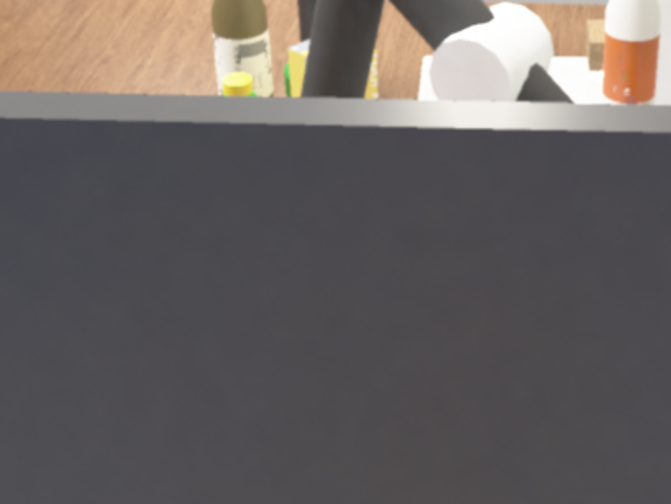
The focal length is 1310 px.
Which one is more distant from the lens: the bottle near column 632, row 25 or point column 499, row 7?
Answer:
The bottle near column 632, row 25
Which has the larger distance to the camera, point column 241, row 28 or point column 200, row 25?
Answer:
Point column 200, row 25
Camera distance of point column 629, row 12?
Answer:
Approx. 1.36 metres
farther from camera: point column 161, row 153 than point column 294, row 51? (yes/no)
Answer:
No
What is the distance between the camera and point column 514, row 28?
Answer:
Approx. 0.99 metres
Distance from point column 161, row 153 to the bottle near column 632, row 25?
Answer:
Approx. 1.01 metres
